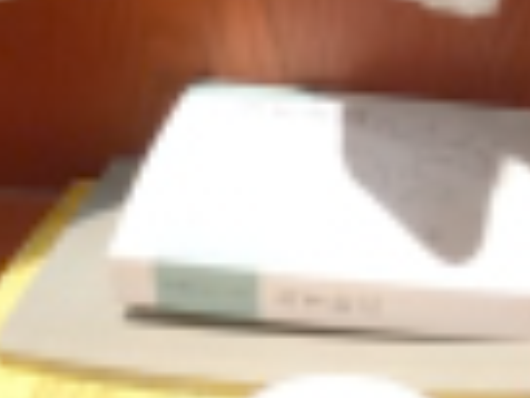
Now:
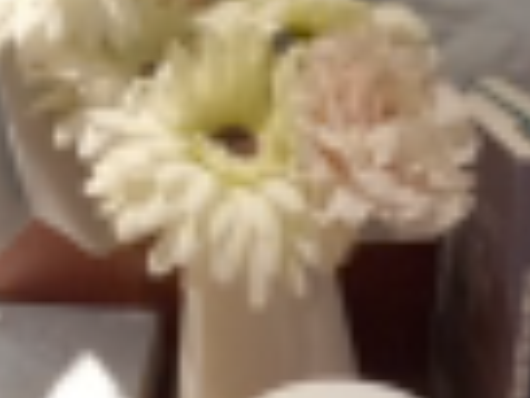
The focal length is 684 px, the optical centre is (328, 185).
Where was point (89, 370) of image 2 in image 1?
[526, 180]
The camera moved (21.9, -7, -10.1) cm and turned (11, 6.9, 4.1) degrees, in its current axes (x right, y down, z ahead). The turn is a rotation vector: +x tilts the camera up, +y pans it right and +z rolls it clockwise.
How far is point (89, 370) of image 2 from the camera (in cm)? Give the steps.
Match in image 1: (526, 180)
Lens distortion: too large to triangulate
Depth by eye ≈ 42.7 cm
